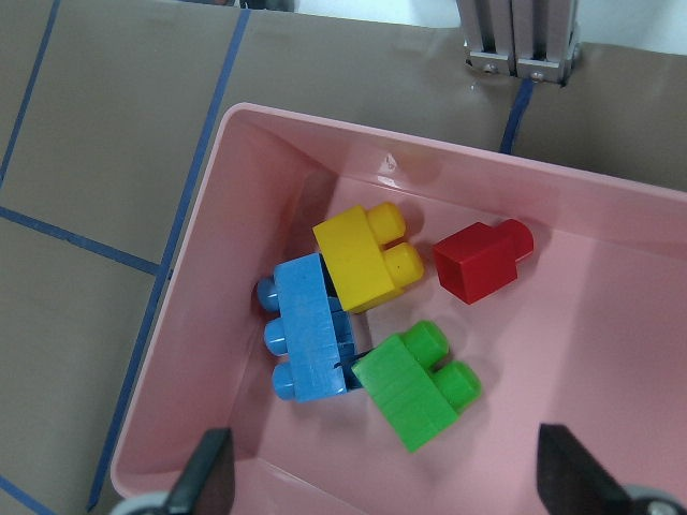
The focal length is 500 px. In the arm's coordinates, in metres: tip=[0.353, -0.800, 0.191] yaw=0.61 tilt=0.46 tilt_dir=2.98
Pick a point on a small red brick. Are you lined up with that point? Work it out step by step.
Small red brick: pixel (481, 262)
Spot straight below the gripper: (450, 400)
Error right in the picture: about 0.024 m
Error up in the picture: about 0.078 m
Picture right, in the arm's axes = (cos(yaw), sin(yaw)) = (cos(0.61), sin(0.61)) = (0.820, 0.573)
Picture up, in the arm's axes = (-sin(yaw), cos(yaw)) = (-0.573, 0.820)
Move = error right * picture right + error up * picture up = 0.024 * (0.820, 0.573) + 0.078 * (-0.573, 0.820) = (-0.025, 0.078) m
New position = tip + move = (0.353, -0.800) + (-0.025, 0.078) = (0.328, -0.722) m
Length of the move = sqrt((-0.025)^2 + 0.078^2) = 0.082 m
Lined up (within 0.02 m)? 0.082 >= 0.02, so no
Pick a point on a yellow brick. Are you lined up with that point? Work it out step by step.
Yellow brick: pixel (364, 258)
Spot straight below the gripper: (450, 400)
Error right in the picture: about -0.050 m
Error up in the picture: about 0.090 m
Picture right, in the arm's axes = (cos(yaw), sin(yaw)) = (cos(0.61), sin(0.61)) = (0.820, 0.573)
Picture up, in the arm's axes = (-sin(yaw), cos(yaw)) = (-0.573, 0.820)
Move = error right * picture right + error up * picture up = -0.050 * (0.820, 0.573) + 0.090 * (-0.573, 0.820) = (-0.093, 0.045) m
New position = tip + move = (0.353, -0.800) + (-0.093, 0.045) = (0.260, -0.755) m
Length of the move = sqrt((-0.093)^2 + 0.045^2) = 0.103 m
Lined up (within 0.02 m)? 0.103 >= 0.02, so no
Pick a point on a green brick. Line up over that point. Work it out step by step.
Green brick: pixel (413, 388)
Spot straight below the gripper: (450, 400)
Error right in the picture: about -0.021 m
Error up in the picture: about 0.006 m
Picture right, in the arm's axes = (cos(yaw), sin(yaw)) = (cos(0.61), sin(0.61)) = (0.820, 0.573)
Picture up, in the arm's axes = (-sin(yaw), cos(yaw)) = (-0.573, 0.820)
Move = error right * picture right + error up * picture up = -0.021 * (0.820, 0.573) + 0.006 * (-0.573, 0.820) = (-0.021, -0.007) m
New position = tip + move = (0.353, -0.800) + (-0.021, -0.007) = (0.332, -0.807) m
Length of the move = sqrt((-0.021)^2 + (-0.007)^2) = 0.022 m
Lined up already (within 0.02 m)? 0.022 >= 0.02, so no
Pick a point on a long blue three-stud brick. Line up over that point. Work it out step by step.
Long blue three-stud brick: pixel (309, 327)
Spot straight below the gripper: (450, 400)
Error right in the picture: about -0.090 m
Error up in the picture: about 0.046 m
Picture right, in the arm's axes = (cos(yaw), sin(yaw)) = (cos(0.61), sin(0.61)) = (0.820, 0.573)
Picture up, in the arm's axes = (-sin(yaw), cos(yaw)) = (-0.573, 0.820)
Move = error right * picture right + error up * picture up = -0.090 * (0.820, 0.573) + 0.046 * (-0.573, 0.820) = (-0.100, -0.014) m
New position = tip + move = (0.353, -0.800) + (-0.100, -0.014) = (0.253, -0.814) m
Length of the move = sqrt((-0.100)^2 + (-0.014)^2) = 0.101 m
Lined up already (within 0.02 m)? 0.101 >= 0.02, so no
